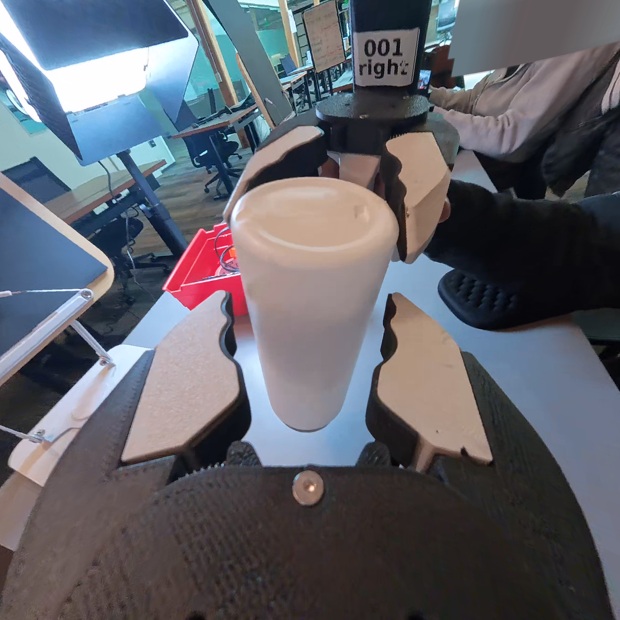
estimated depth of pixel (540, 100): 65.9cm
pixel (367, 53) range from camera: 16.7cm
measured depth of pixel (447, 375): 7.9cm
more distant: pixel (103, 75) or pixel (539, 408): pixel (103, 75)
